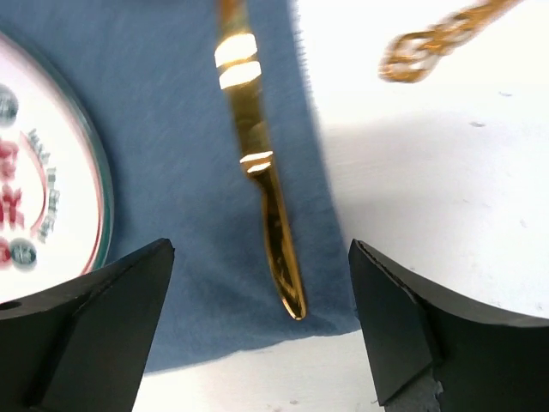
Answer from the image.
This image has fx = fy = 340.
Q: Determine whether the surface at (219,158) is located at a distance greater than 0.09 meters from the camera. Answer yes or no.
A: yes
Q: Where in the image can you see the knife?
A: (257,163)
